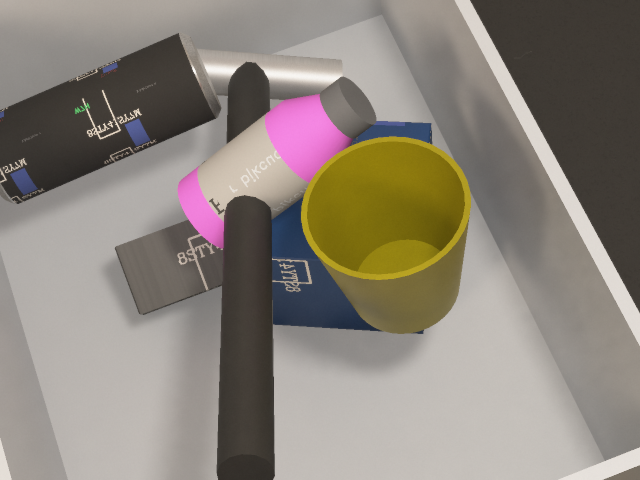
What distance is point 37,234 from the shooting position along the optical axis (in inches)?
35.33

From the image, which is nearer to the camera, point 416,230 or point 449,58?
point 416,230

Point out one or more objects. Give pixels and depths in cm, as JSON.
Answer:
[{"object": "can", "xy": [103, 117], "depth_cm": 79.3}, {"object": "cup", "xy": [391, 230], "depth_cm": 75.8}]

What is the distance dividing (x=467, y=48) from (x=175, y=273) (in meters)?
0.21

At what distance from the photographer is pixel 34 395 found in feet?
2.66

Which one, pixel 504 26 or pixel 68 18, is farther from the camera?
pixel 504 26

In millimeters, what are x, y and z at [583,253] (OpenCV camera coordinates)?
(126, 6, 681)

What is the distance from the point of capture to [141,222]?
89.4 centimetres

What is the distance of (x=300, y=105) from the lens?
73.6 cm

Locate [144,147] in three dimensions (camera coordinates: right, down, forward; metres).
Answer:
(-0.100, -0.053, 0.814)

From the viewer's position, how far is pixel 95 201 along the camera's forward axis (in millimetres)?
905

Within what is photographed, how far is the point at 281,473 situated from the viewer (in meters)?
0.81

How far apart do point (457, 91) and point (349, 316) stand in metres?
0.14

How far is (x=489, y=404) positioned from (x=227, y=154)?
8.33 inches

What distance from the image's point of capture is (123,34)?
0.88 m

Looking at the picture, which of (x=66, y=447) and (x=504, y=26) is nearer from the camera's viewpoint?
(x=66, y=447)

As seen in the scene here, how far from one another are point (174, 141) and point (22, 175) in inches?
5.71

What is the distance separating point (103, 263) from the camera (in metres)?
0.88
